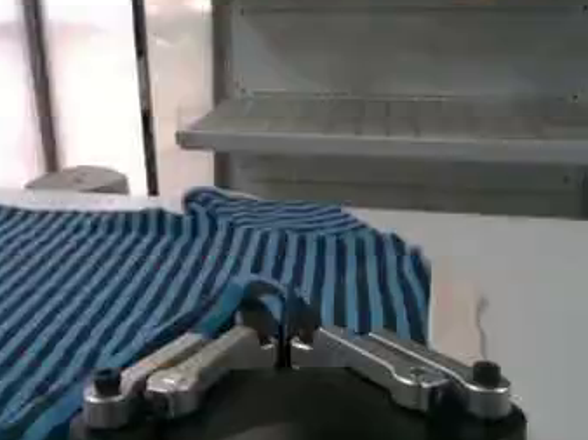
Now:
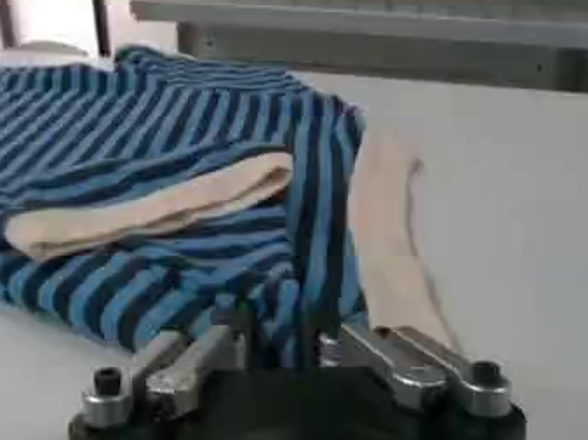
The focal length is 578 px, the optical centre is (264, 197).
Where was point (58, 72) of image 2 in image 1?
[135, 215]
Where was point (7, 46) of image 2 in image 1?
[51, 170]
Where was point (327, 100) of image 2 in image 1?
[387, 238]
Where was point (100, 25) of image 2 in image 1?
[149, 155]
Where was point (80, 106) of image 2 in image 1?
[162, 249]
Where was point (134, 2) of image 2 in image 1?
[179, 134]
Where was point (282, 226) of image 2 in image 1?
hidden
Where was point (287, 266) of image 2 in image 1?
hidden
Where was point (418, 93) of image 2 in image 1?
[467, 226]
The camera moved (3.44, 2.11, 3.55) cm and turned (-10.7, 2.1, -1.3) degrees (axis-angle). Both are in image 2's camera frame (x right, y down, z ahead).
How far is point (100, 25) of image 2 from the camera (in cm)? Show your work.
Same point in image 1: (149, 155)
Lens distortion: small
Corrected for the turn = (149, 155) rotated by (10.7, -2.1, 1.3) degrees = (125, 40)
Shift in x = 125 - 100 = 25 px
Pixels from centre = 125 - 264 = -139 px
Depth = (focal length × move right - pixels from centre × move ahead) / shift = (578 × 3.44 - (-139) × 3.55) / 25 = (1988.32 - (-493.45)) / 25 = 2481.77 / 25 = 99.3 cm
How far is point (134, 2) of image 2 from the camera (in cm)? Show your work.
Same point in image 1: (179, 134)
Lens distortion: small
Corrected for the turn = (179, 134) rotated by (10.7, -2.1, 1.3) degrees = (156, 18)
Shift in x = 156 - 134 = 22 px
Pixels from centre = 156 - 264 = -108 px
Depth = (focal length × move right - pixels from centre × move ahead) / shift = (578 × 3.44 - (-108) × 3.55) / 22 = (1988.32 - (-383.4)) / 22 = 2371.72 / 22 = 107.8 cm
